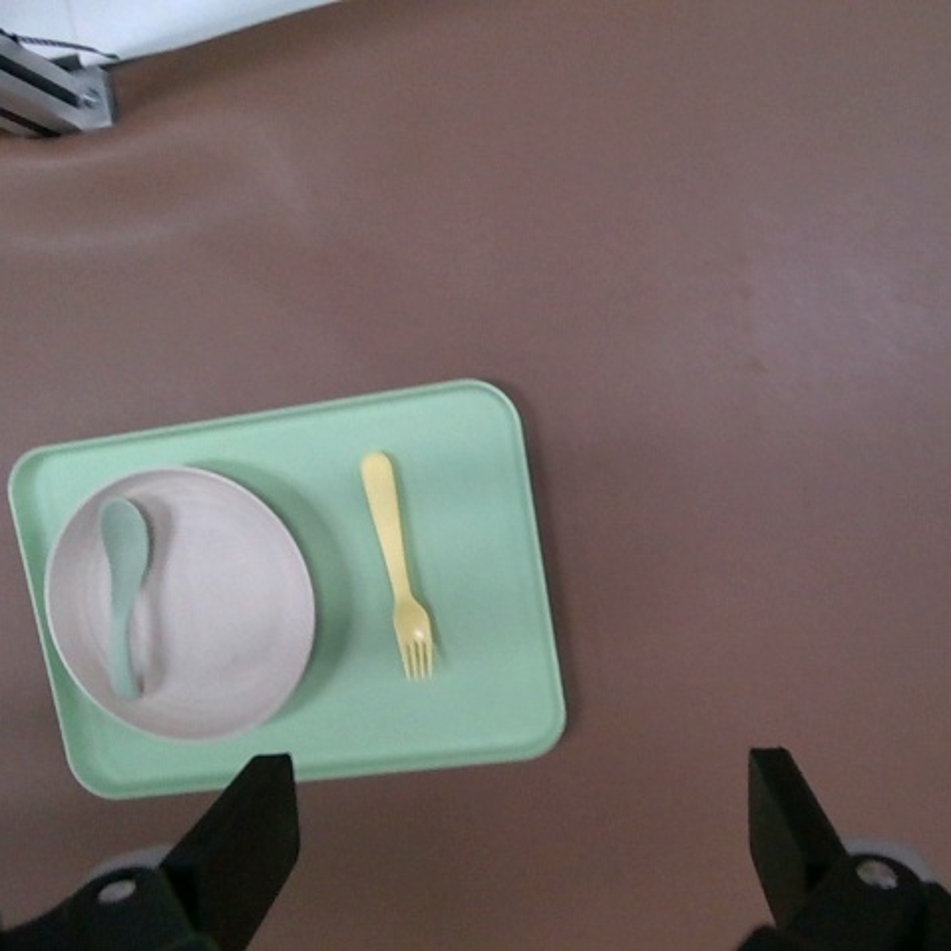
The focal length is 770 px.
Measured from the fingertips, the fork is 389 millimetres away.
